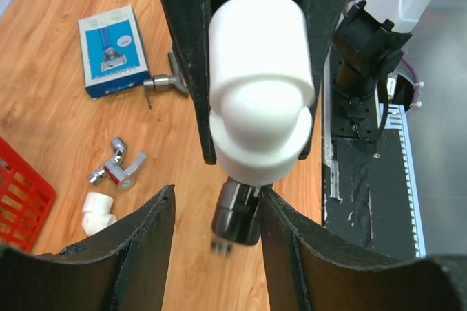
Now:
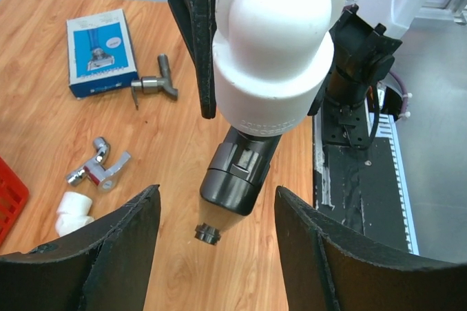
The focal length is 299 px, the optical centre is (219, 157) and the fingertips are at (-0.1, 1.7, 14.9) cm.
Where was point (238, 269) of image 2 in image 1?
[250, 260]
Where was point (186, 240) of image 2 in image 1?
[201, 234]
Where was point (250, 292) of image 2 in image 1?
[261, 281]
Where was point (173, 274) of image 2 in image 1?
[190, 266]
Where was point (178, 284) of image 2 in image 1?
[195, 275]
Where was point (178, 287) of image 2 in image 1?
[195, 277]
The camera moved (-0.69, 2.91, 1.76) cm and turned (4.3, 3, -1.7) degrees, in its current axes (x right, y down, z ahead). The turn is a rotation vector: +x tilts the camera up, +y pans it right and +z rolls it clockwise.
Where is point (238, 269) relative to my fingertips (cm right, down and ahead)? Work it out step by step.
Match in image 1: (250, 260)
Lens distortion: small
With the camera's turn undone = (250, 260) rotated by (-4.3, -3, 1.7) degrees = (231, 286)
Disparity in y = 286 - 269 = 17 px
Pixels from centre = 286 - 157 = 129 px
Depth = (focal length * move down - pixels from centre * move ahead) / disparity = (299 * 2.91 - 129 * 1.76) / 17 = (870.09 - 227.04) / 17 = 643.05 / 17 = 37.8 cm
Right of the camera = (x - centre x) * depth / focal length = (238 - 219) * 37.8 / 299 = 2.4 cm
Down from the camera = (y - centre y) * depth / focal length = (269 - 157) * 37.8 / 299 = 14.2 cm
From the fingertips = (right, down, depth) - fingertips = (2.4, 14.2, 37.8) - (-0.1, 1.7, 14.9) = (2.5, 12.5, 22.9) cm
Between the fingers? no
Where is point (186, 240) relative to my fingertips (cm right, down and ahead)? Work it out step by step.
Match in image 1: (201, 234)
Lens distortion: small
With the camera's turn undone = (201, 234) rotated by (-4.3, -3, 1.7) degrees = (182, 258)
Disparity in y = 258 - 240 = 18 px
Pixels from centre = 258 - 157 = 101 px
Depth = (focal length * move down - pixels from centre * move ahead) / disparity = (299 * 2.91 - 101 * 1.76) / 18 = (870.09 - 177.76) / 18 = 692.33 / 18 = 38.5 cm
Right of the camera = (x - centre x) * depth / focal length = (186 - 219) * 38.5 / 299 = -4.2 cm
Down from the camera = (y - centre y) * depth / focal length = (240 - 157) * 38.5 / 299 = 10.7 cm
From the fingertips = (right, down, depth) - fingertips = (-4.2, 10.7, 38.5) - (-0.1, 1.7, 14.9) = (-4.1, 9.0, 23.6) cm
Between the fingers? no
